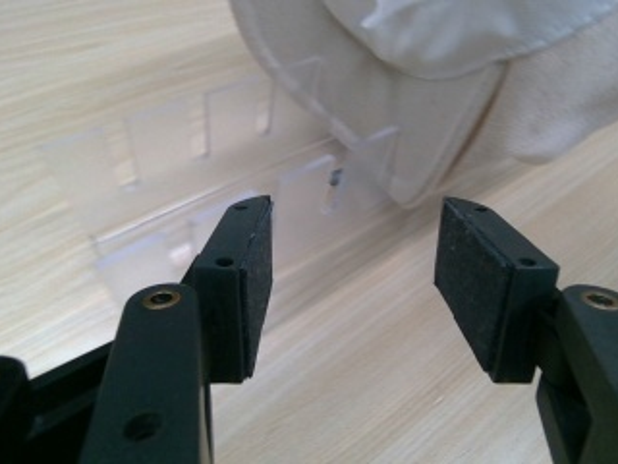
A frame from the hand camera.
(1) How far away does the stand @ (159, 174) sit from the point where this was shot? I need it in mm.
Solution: ~217 mm
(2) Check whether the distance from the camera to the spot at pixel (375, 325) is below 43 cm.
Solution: Yes
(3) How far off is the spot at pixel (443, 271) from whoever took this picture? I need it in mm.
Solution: ~113 mm
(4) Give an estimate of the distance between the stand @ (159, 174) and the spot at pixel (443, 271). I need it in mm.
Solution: ~159 mm
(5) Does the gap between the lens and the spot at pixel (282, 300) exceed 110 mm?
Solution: Yes
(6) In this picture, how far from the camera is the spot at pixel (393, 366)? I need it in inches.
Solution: ~7.9 in
